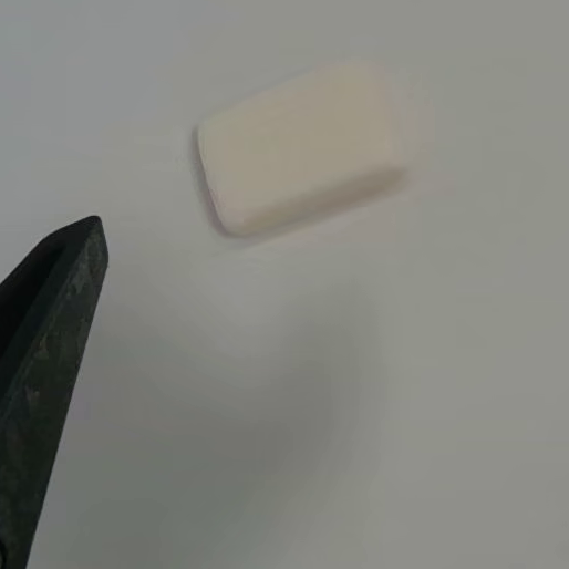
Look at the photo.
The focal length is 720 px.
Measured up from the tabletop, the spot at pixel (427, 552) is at 0.0 cm.
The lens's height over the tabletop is 29.5 cm.
